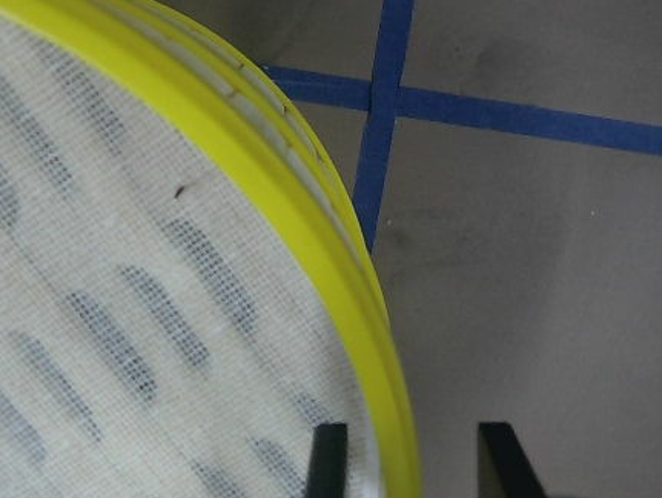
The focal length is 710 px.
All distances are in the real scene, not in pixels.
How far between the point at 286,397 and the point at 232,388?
0.040ft

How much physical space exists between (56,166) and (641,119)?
19.0cm

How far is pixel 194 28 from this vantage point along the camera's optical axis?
0.686 feet

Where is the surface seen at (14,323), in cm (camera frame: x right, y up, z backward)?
(-6.7, -1.6, -15.6)

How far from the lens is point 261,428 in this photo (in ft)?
0.54

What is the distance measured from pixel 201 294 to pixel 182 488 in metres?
0.05

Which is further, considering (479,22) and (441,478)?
(441,478)

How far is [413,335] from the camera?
25.6 cm

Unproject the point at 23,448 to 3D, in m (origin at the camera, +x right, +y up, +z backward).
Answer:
(-0.068, -0.044, -0.164)

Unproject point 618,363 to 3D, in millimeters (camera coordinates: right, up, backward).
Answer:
(107, -43, -264)

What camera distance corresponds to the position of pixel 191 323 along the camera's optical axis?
0.16 meters

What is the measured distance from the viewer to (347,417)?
0.535 feet

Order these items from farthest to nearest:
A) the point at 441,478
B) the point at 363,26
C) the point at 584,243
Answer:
the point at 441,478
the point at 584,243
the point at 363,26

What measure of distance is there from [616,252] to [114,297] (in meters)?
0.18

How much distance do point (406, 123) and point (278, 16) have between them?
5.4 cm

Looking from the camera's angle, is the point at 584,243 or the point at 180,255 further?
the point at 584,243

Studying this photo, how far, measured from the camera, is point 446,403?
0.27m

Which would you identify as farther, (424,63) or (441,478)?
(441,478)

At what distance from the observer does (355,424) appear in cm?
16.3

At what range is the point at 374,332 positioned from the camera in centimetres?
12.3

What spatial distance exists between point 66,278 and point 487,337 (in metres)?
0.16

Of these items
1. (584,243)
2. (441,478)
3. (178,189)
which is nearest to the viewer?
(178,189)

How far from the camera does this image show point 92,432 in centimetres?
16.4
